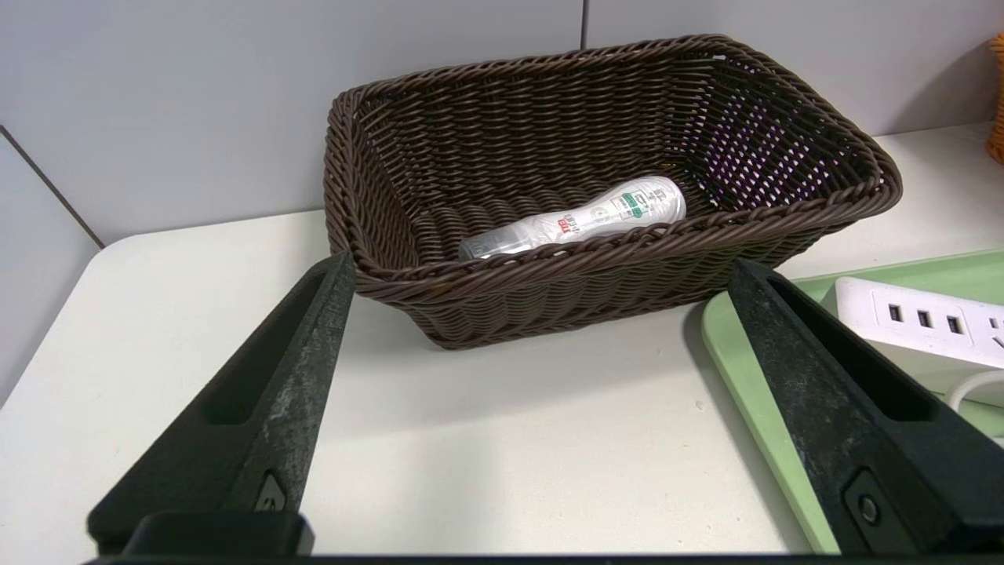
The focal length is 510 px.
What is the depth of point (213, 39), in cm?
32.1
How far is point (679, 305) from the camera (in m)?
0.33
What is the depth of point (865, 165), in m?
0.27
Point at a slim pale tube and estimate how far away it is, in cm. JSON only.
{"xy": [576, 224], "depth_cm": 31.6}
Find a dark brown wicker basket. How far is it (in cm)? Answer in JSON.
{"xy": [596, 291], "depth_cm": 28.5}
